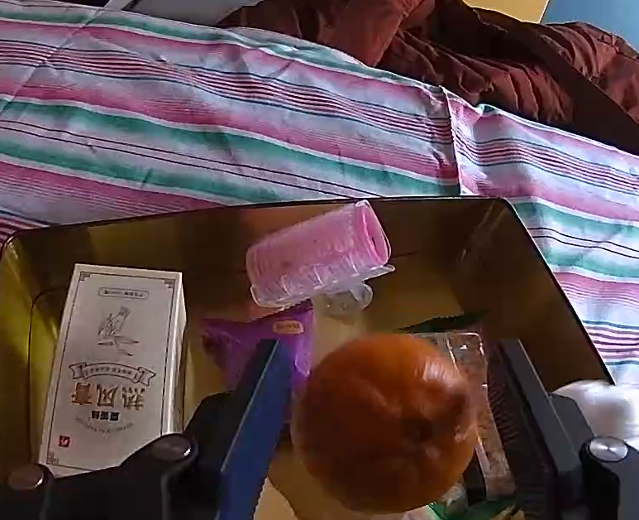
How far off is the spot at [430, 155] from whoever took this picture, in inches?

14.6 inches

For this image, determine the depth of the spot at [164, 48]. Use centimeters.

40.0 centimeters

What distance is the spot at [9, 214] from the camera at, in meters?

0.279 meters

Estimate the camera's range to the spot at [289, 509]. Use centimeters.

18.5 centimeters

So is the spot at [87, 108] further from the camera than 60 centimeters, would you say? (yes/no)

no

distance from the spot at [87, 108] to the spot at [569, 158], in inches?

16.2 inches

